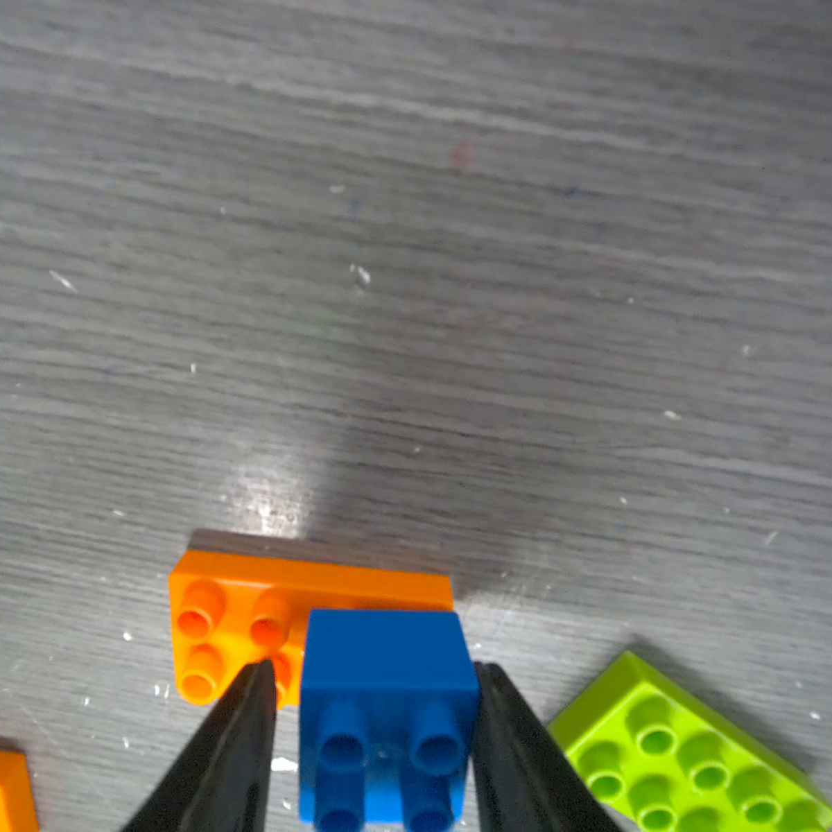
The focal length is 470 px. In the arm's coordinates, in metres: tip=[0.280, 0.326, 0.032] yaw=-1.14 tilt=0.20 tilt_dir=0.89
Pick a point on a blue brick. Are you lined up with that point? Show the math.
Blue brick: at (387, 712)
Going straight down, the gripper lands at: (388, 684)
Offset right in the picture ≈ 0.001 m
Offset up in the picture ≈ 0.004 m
Picture right, in the arm's axes = (cos(yaw), sin(yaw)) = (cos(-1.14), sin(-1.14)) = (0.418, -0.909)
Picture up, in the arm's axes = (-sin(yaw), cos(yaw)) = (0.909, 0.418)
Move = offset right × picture right + offset up × picture up = 0.001 × (0.418, -0.909) + 0.004 × (0.909, 0.418) = (0.004, 0.001) m
Goal = tip + move = (0.280, 0.326) + (0.004, 0.001) = (0.284, 0.327) m
Distance to move = √(0.004² + 0.001²) = 0.004 m
Lined up (within 0.02 m)? 0.004 < 0.02, so yes
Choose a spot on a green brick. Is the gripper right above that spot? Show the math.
Green brick: at (665, 760)
Going straight down, the gripper lands at: (388, 684)
Offset right in the picture ≈ 0.063 m
Offset up in the picture ≈ -0.026 m
Picture right, in the arm's axes = (cos(yaw), sin(yaw)) = (cos(-1.14), sin(-1.14)) = (0.418, -0.909)
Picture up, in the arm's axes = (-sin(yaw), cos(yaw)) = (0.909, 0.418)
Move = offset right × picture right + offset up × picture up = 0.063 × (0.418, -0.909) + (-0.026) × (0.909, 0.418) = (0.003, -0.068) m
Goal = tip + move = (0.280, 0.326) + (0.003, -0.068) = (0.283, 0.258) m
Distance to move = √(0.003² + (-0.068)²) = 0.068 m
Lined up (within 0.02 m)? 0.068 ≥ 0.02, so no
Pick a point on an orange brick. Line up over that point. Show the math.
Orange brick: at (240, 602)
Going straight down, the gripper lands at: (388, 684)
Offset right in the picture ≈ -0.034 m
Offset up in the picture ≈ 0.009 m
Picture right, in the arm's axes = (cos(yaw), sin(yaw)) = (cos(-1.14), sin(-1.14)) = (0.418, -0.909)
Picture up, in the arm's axes = (-sin(yaw), cos(yaw)) = (0.909, 0.418)
Move = offset right × picture right + offset up × picture up = -0.034 × (0.418, -0.909) + 0.009 × (0.909, 0.418) = (-0.006, 0.035) m
Goal = tip + move = (0.280, 0.326) + (-0.006, 0.035) = (0.274, 0.361) m
Distance to move = √((-0.006)² + 0.035²) = 0.036 m
Lined up to begin with (within 0.02 m)? 0.036 ≥ 0.02, so no
